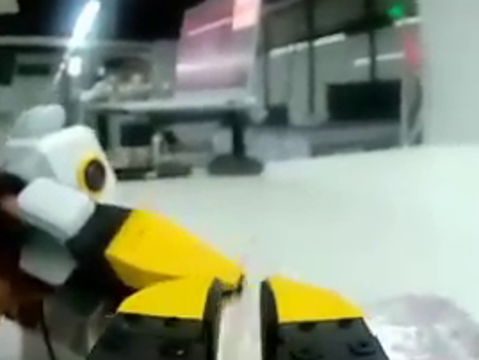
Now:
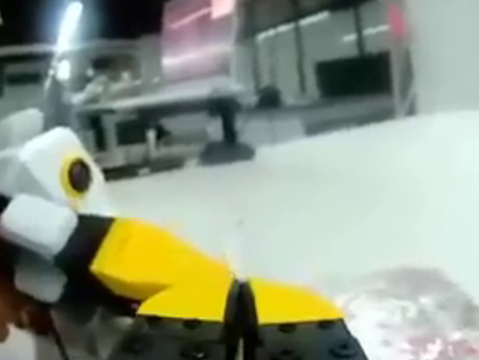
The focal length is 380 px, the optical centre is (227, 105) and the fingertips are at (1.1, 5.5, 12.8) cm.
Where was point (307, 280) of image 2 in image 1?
[325, 283]
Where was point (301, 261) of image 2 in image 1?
[313, 273]
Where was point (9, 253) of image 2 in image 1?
[20, 234]
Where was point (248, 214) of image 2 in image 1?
[256, 227]
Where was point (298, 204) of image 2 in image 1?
[307, 222]
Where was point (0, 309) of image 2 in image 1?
out of view
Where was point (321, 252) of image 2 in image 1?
[330, 271]
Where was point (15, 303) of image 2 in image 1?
[13, 289]
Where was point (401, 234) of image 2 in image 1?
[410, 261]
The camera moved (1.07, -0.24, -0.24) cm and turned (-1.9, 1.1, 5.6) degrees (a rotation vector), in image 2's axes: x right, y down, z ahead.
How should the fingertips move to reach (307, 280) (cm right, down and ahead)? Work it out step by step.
Match in image 1: (325, 283)
Lens distortion: too large to triangulate
Estimated depth: about 20.2 cm
Right of the camera: about 4.6 cm
Down from the camera: about 10.3 cm
Offset = (right, down, depth) - fingertips = (4.6, 10.3, 20.2) - (1.1, 5.5, 12.8) = (3.5, 4.8, 7.4) cm
Would the fingertips close on that exact spot? no
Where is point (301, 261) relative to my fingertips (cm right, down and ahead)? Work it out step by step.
Match in image 1: (313, 273)
Lens distortion: too large to triangulate
Estimated depth: about 23.2 cm
Right of the camera: about 4.9 cm
Down from the camera: about 10.3 cm
Offset = (right, down, depth) - fingertips = (4.9, 10.3, 23.2) - (1.1, 5.5, 12.8) = (3.8, 4.8, 10.4) cm
Would the fingertips close on that exact spot? no
